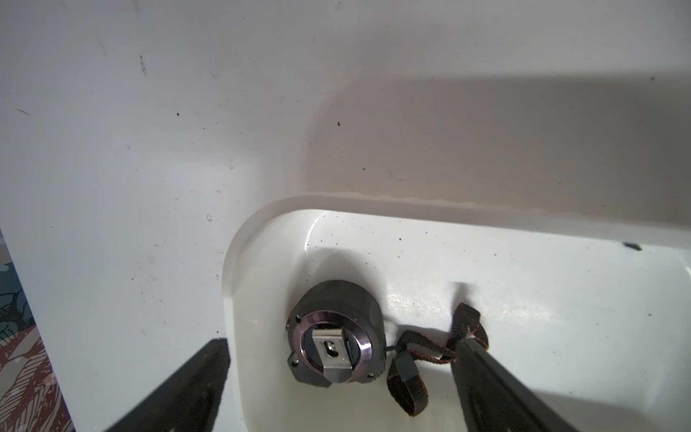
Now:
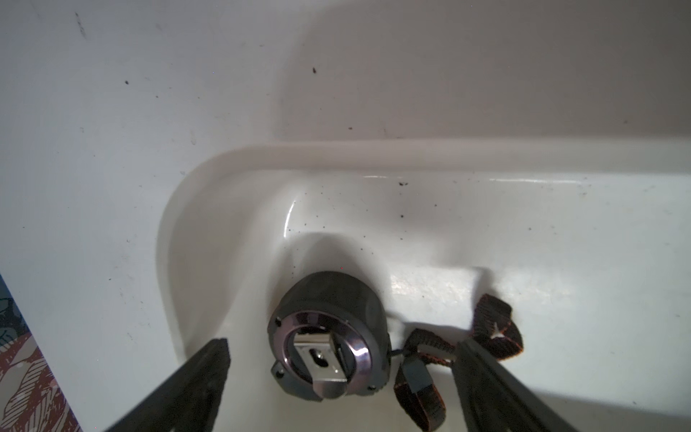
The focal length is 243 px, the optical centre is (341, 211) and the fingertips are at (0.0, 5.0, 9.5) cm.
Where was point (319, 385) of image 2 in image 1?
[328, 371]
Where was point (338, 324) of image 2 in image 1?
[349, 322]
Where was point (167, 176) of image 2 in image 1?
[204, 191]
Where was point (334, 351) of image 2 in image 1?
[344, 343]
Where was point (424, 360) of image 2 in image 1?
[412, 355]
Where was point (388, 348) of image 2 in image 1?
[384, 344]
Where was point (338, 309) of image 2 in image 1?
[348, 310]
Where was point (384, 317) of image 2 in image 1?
[382, 320]
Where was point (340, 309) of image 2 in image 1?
[350, 309]
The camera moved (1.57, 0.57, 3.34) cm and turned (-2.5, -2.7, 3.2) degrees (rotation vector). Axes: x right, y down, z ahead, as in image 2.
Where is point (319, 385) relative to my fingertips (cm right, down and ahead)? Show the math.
Same point in image 1: (328, 371)
Lens distortion: small
With the camera's turn undone = (328, 371) rotated by (2.5, 2.7, -3.2) degrees = (348, 356)
Shift in x = 348 - 319 = 29 px
Pixels from centre = 348 - 341 = 7 px
Depth = (focal length * move right - pixels from centre * move ahead) / shift = (243 * 1.57 - 7 * 3.34) / 29 = (381.51 - 23.38) / 29 = 358.13 / 29 = 12.3 cm
Right of the camera: about -1.2 cm
Down from the camera: about 8.2 cm
From the fingertips = (right, down, depth) - fingertips = (-1.2, 8.2, 12.3) - (0.0, 5.0, 9.5) = (-1.2, 3.2, 2.8) cm
Would closing now pinch that exact spot? no
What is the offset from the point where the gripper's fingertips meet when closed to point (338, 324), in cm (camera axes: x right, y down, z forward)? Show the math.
Same point in image 1: (349, 322)
Lens distortion: small
With the camera's turn undone = (349, 322) rotated by (2.5, 2.7, -3.2) degrees = (366, 309)
Shift in x = 366 - 338 = 28 px
Pixels from centre = 366 - 341 = 25 px
Depth = (focal length * move right - pixels from centre * move ahead) / shift = (243 * 1.57 - 25 * 3.34) / 28 = (381.51 - 83.5) / 28 = 298.01 / 28 = 10.6 cm
Right of the camera: about -0.1 cm
Down from the camera: about 4.6 cm
From the fingertips = (right, down, depth) - fingertips = (-0.1, 4.6, 10.6) - (0.0, 5.0, 9.5) = (-0.1, -0.4, 1.1) cm
Would closing now pinch that exact spot? maybe
